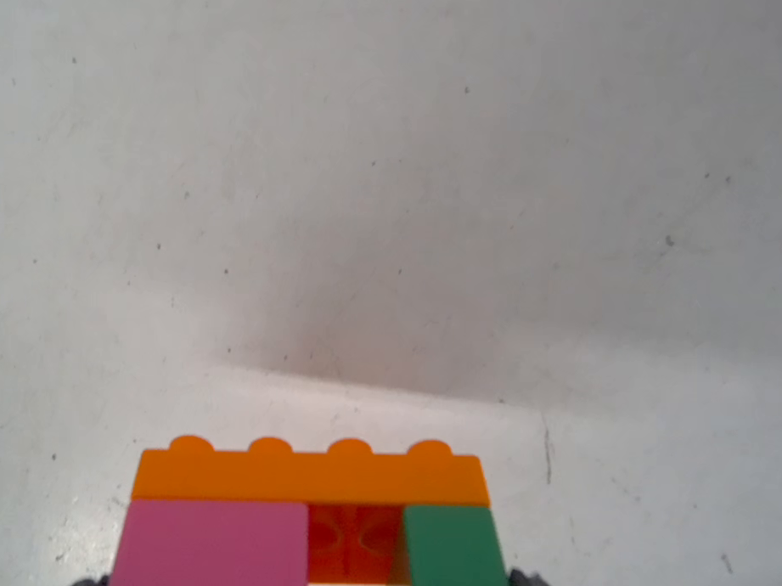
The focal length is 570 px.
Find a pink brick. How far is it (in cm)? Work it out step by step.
Pixel: (208, 560)
Edge pixels: (115, 559), (306, 566)
Apparent size = √((306 - 115)² + (566 - 559)²) = 191 px
True size ≈ 3.2 cm
Depth = focal length · true size / apparent size = 570 · 3.2 / 191 = 9.5 cm
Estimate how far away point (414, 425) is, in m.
0.16
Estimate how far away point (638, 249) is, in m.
0.14
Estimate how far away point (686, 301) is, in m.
0.14
